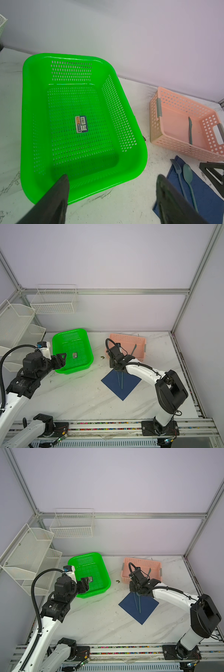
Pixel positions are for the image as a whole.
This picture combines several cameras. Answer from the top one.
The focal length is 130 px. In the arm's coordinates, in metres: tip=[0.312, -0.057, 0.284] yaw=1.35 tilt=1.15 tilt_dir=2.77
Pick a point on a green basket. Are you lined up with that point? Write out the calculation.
Green basket: pixel (26, 108)
Spot straight below the gripper: (76, 205)
Error right in the picture ≈ -0.142 m
Error up in the picture ≈ 0.154 m
Picture right, in the arm's axes = (cos(yaw), sin(yaw)) = (cos(1.35), sin(1.35)) = (0.219, 0.976)
Picture up, in the arm's axes = (-sin(yaw), cos(yaw)) = (-0.976, 0.219)
Move = error right × picture right + error up × picture up = -0.142 × (0.219, 0.976) + 0.154 × (-0.976, 0.219) = (-0.181, -0.105) m
Target = tip + move = (0.312, -0.057) + (-0.181, -0.105) = (0.131, -0.162) m
Length of the move = √((-0.181)² + (-0.105)²) = 0.209 m
Lined up (within 0.02 m)? 0.209 ≥ 0.02, so no
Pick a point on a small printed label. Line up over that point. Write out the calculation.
Small printed label: pixel (81, 124)
Spot straight below the gripper: (76, 205)
Error right in the picture ≈ -0.019 m (measured parallel to the ground, though from here the point appears right of the landing spot)
Error up in the picture ≈ 0.195 m
Picture right, in the arm's axes = (cos(yaw), sin(yaw)) = (cos(1.35), sin(1.35)) = (0.219, 0.976)
Picture up, in the arm's axes = (-sin(yaw), cos(yaw)) = (-0.976, 0.219)
Move = error right × picture right + error up × picture up = -0.019 × (0.219, 0.976) + 0.195 × (-0.976, 0.219) = (-0.194, 0.024) m
Target = tip + move = (0.312, -0.057) + (-0.194, 0.024) = (0.118, -0.033) m
Length of the move = √((-0.194)² + 0.024²) = 0.195 m
Lined up before the move (within 0.02 m)? 0.195 ≥ 0.02, so no
